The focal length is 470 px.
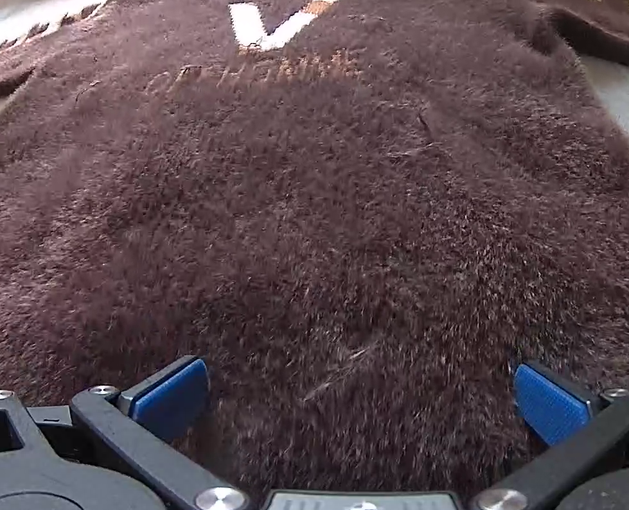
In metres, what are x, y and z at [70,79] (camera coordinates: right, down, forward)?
(-0.201, -0.140, 0.333)

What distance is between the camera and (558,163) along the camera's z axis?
200mm

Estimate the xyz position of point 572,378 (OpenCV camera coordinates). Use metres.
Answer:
(0.082, 0.040, 0.134)

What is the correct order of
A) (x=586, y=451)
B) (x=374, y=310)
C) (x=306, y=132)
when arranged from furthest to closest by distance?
(x=306, y=132), (x=374, y=310), (x=586, y=451)

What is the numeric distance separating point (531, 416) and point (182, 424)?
0.092 metres

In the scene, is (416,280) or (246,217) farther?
(246,217)

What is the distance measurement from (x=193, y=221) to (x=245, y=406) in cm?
9.0

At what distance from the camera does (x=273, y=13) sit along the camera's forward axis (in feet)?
1.188

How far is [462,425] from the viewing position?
132mm

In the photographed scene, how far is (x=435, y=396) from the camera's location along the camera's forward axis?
139 millimetres

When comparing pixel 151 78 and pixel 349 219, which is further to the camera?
pixel 151 78

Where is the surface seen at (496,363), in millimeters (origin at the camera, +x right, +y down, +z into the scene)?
(58, 35, 143)

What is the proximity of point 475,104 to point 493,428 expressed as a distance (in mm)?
173

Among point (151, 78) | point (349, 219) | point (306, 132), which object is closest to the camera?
point (349, 219)

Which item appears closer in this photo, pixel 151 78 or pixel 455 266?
pixel 455 266

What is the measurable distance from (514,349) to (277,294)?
84 millimetres

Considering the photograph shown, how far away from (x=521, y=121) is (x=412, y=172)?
2.81 inches

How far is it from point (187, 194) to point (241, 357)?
0.091m

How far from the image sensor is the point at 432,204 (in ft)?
0.624

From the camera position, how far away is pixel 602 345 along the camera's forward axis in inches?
5.44

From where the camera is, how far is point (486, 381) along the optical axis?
14.0 cm

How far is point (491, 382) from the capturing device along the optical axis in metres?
0.139

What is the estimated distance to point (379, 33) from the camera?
11.83 inches
